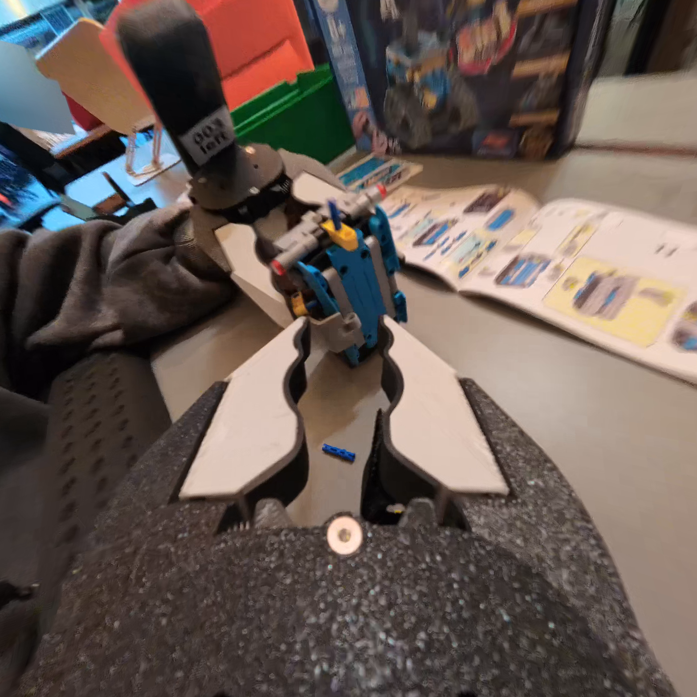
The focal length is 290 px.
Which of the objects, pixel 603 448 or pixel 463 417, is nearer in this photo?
pixel 463 417

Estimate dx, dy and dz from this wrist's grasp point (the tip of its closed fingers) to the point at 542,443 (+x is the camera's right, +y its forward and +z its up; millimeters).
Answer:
(112, 16, -70)

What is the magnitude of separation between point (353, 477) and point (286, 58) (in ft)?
2.616

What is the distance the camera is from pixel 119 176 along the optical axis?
106.8 centimetres

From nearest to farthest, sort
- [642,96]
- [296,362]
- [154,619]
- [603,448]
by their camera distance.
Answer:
1. [154,619]
2. [296,362]
3. [603,448]
4. [642,96]

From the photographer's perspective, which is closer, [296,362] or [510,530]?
[510,530]

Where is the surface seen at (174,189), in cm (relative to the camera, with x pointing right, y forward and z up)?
(-43.9, 73.6, 40.1)

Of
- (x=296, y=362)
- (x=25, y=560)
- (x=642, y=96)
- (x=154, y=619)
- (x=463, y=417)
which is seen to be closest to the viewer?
(x=154, y=619)

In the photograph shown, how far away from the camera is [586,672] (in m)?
0.038

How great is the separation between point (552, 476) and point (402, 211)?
0.349 meters

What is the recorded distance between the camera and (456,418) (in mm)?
79

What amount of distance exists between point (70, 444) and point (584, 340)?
1.350 feet

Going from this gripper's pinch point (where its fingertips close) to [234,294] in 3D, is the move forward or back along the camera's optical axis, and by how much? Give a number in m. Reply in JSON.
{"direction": "forward", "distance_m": 0.202}

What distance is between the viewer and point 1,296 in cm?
30.0

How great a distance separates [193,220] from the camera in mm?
209

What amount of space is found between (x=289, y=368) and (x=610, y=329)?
0.212 m

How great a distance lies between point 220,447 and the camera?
72 mm

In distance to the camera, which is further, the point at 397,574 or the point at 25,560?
the point at 25,560

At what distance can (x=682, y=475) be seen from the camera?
14.2 centimetres

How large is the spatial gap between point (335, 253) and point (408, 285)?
13.9 cm

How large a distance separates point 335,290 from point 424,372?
8.7 centimetres

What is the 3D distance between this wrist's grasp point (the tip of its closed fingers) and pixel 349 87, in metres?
0.461

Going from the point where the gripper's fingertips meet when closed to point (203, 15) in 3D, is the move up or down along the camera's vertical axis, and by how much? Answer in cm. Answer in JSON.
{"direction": "up", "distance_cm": 54.0}

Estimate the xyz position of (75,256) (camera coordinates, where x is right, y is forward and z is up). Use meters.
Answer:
(-0.315, 0.338, 0.106)

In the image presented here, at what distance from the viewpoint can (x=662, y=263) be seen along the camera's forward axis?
0.207 metres

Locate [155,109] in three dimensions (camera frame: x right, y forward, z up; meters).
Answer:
(-0.112, 0.170, 0.139)

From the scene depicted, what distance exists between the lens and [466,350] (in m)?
0.219
